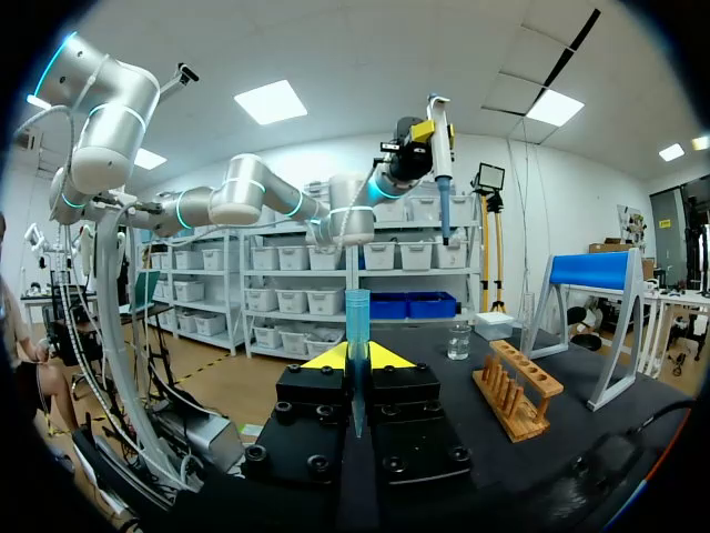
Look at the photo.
Q: How far off is the spot at (518, 159) from whoever took this picture, in m?
A: ~2.35 m
Q: Give the depth of the rack at (517, 389) relative to the camera. In m, please.
A: ~0.25 m
Q: Is it the spot at (321, 335) or the spot at (231, 405) that's closer to the camera?
A: the spot at (231, 405)
Q: What's the distance to the spot at (275, 268) from the camera position, in m?
A: ~2.29 m
